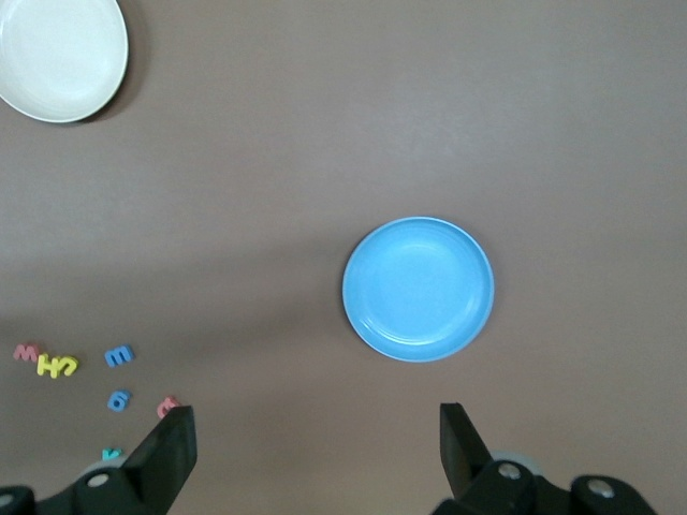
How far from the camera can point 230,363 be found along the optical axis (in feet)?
1.981

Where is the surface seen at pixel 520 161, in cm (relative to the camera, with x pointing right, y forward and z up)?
(22.6, 53.7, 12.7)

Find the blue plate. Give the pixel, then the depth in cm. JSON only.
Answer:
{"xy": [420, 289], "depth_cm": 56.8}

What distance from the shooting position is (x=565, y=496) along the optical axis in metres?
0.101

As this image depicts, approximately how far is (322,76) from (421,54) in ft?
0.417

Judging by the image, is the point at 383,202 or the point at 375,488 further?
the point at 375,488

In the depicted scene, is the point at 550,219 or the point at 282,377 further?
the point at 282,377

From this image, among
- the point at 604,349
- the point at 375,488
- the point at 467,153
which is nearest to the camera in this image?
the point at 467,153

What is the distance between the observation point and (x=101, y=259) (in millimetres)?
584

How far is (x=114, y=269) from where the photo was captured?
0.586m

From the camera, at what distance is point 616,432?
1.963 feet

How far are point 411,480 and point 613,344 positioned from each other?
0.353 meters

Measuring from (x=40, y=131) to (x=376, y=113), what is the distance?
1.483ft

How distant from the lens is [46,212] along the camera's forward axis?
575 millimetres

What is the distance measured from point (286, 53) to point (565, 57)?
349 millimetres

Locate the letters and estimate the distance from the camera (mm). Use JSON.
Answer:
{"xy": [71, 366], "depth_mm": 608}

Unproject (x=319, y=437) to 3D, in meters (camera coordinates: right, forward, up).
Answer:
(-0.040, 0.620, -0.267)

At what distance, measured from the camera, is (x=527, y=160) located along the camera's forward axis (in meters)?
0.536

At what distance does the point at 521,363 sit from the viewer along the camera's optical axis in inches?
23.03
